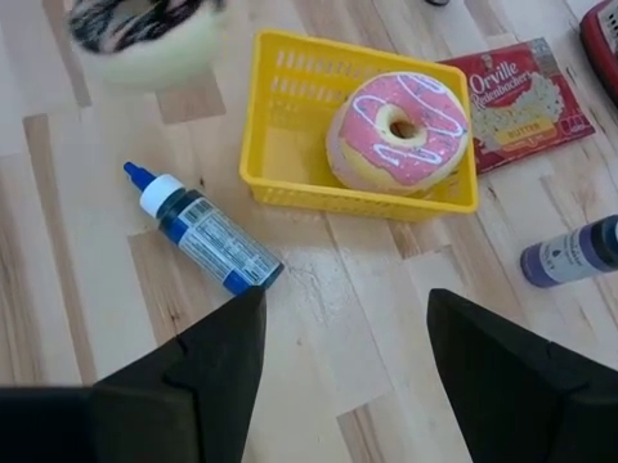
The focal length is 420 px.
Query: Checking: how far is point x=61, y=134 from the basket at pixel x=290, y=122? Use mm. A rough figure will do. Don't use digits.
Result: one hundred sixty millimetres
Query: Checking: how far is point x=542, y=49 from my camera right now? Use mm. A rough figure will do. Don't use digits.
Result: three hundred ninety millimetres
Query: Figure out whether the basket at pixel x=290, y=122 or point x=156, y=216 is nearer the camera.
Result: point x=156, y=216
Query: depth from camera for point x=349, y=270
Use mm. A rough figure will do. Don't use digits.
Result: two hundred ninety-nine millimetres
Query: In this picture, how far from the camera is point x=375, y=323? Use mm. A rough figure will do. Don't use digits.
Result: two hundred ninety-one millimetres
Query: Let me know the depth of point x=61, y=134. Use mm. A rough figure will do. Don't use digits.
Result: two hundred eighty-one millimetres
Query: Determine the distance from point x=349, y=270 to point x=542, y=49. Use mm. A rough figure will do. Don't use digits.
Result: two hundred ninety-one millimetres
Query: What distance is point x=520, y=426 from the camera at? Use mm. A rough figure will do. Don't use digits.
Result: sixty-seven millimetres
